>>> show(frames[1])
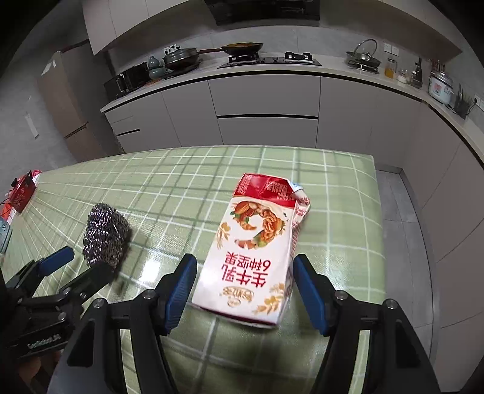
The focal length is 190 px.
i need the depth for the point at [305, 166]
19.3 cm.

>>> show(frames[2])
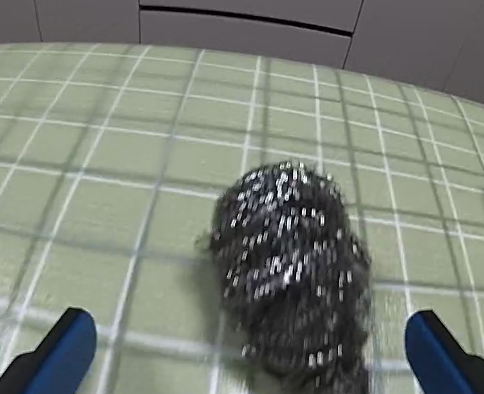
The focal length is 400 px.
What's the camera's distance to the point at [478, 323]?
14.9 cm.

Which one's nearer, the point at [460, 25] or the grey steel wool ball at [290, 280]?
The grey steel wool ball at [290, 280].

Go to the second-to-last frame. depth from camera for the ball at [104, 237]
13.2 cm.

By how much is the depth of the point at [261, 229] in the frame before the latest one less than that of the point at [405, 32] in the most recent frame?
115.2 cm.

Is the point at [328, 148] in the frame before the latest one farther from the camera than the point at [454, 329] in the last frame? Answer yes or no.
Yes.

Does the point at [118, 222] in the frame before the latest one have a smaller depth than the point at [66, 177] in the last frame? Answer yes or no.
Yes.

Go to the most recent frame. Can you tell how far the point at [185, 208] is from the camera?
17.4 cm.

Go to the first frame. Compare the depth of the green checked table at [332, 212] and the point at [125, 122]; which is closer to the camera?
The green checked table at [332, 212].

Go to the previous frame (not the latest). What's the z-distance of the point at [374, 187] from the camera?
17.2 cm.

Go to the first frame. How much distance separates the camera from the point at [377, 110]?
90.7 cm.

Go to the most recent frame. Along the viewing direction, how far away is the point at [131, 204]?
17.3 cm.

